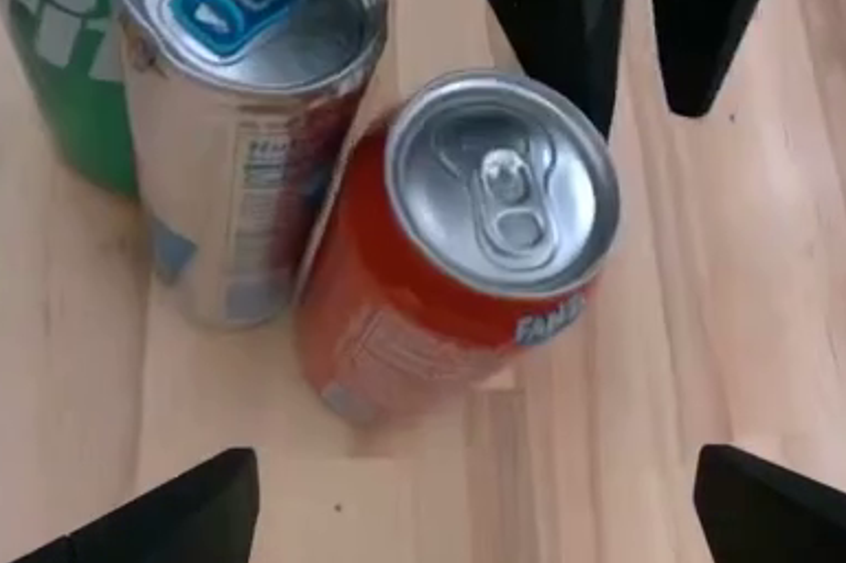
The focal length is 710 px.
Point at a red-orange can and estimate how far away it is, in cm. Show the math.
Location: (464, 243)
Edge pixels: (363, 137), (522, 349)
Size in the image = √((522 - 363)² + (349 - 137)²) = 265 px
Physical size ≈ 5.8 cm
Depth = focal length · physical size / size in the image = 710 · 5.8 / 265 = 15.5 cm
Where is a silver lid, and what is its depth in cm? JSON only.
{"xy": [504, 188], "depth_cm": 15.3}
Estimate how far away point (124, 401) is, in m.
0.235
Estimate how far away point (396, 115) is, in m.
0.150
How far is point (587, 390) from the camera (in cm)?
28.3
